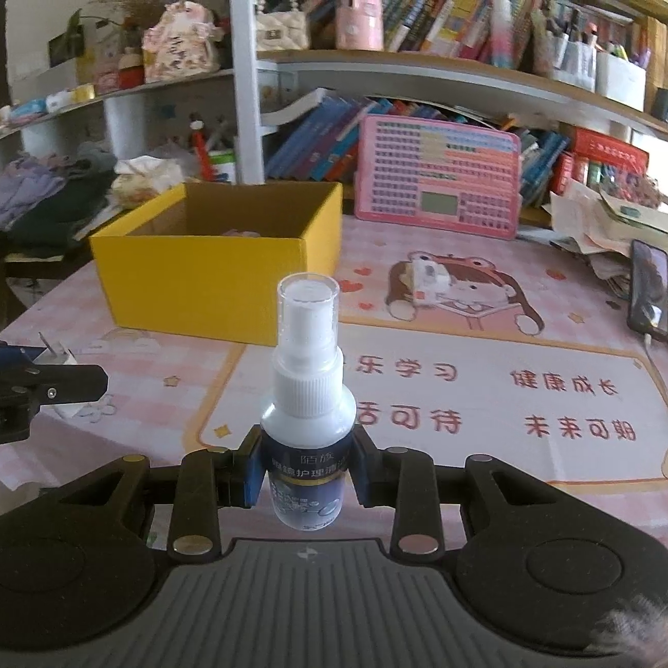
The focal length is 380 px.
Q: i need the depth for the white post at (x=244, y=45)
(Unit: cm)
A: 55.8 centimeters
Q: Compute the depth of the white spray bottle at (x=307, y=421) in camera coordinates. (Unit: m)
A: 0.105 meters
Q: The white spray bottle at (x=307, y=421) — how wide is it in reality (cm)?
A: 2.5 centimeters
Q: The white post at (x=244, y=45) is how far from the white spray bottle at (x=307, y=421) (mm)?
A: 746 millimeters
